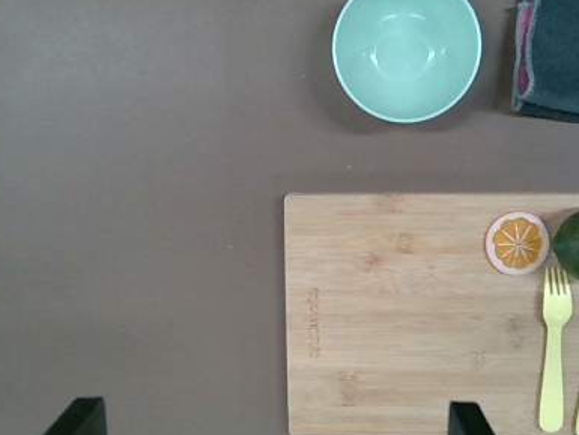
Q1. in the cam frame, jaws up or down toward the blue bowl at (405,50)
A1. Up

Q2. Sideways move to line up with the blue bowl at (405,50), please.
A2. Right: 9 cm

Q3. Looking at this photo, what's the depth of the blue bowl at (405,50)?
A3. 51 cm

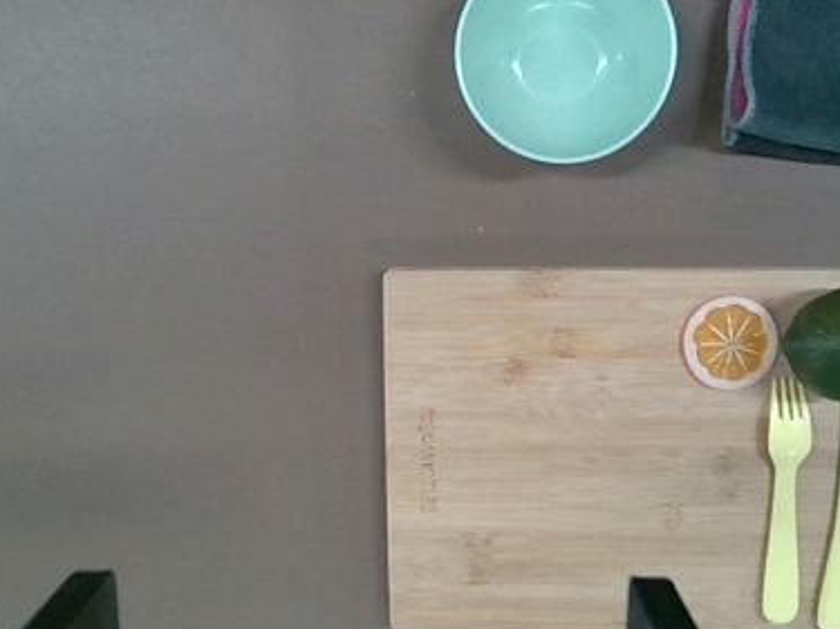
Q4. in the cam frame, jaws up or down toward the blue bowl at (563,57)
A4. Up

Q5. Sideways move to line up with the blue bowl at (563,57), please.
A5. Right: 9 cm

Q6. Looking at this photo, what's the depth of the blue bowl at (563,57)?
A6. 51 cm

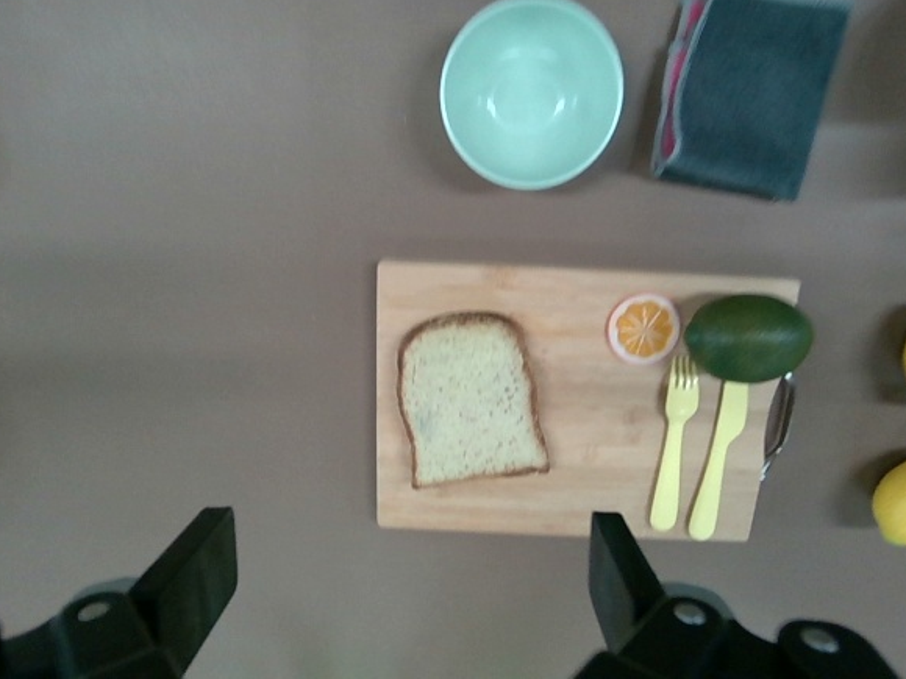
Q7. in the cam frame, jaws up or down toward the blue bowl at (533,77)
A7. Up

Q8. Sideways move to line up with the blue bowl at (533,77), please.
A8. Right: 7 cm

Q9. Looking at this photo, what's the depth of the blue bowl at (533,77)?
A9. 43 cm

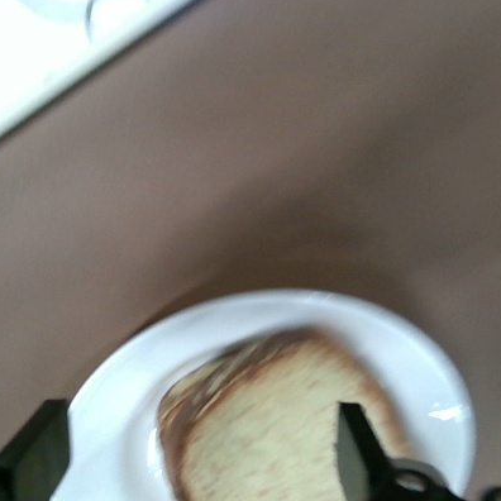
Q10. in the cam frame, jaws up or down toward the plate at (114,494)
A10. Down

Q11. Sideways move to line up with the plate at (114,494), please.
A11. Left: 6 cm

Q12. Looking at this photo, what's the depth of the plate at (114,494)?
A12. 27 cm

